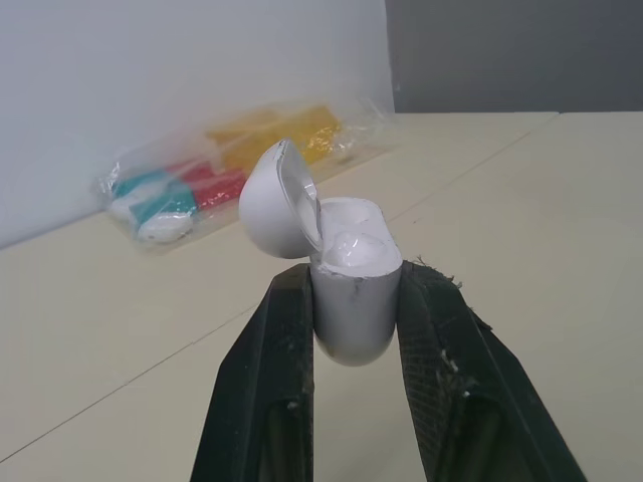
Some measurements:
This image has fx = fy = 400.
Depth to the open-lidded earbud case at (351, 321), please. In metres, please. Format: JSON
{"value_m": 0.083}
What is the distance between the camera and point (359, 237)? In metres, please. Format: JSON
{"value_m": 0.085}
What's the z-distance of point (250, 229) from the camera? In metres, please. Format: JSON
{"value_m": 0.083}
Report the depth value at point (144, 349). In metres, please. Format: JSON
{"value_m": 0.256}
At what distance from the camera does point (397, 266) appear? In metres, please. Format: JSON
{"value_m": 0.082}
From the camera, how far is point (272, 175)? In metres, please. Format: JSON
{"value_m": 0.079}
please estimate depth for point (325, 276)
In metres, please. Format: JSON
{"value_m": 0.080}
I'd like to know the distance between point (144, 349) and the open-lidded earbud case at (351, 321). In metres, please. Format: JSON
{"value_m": 0.219}
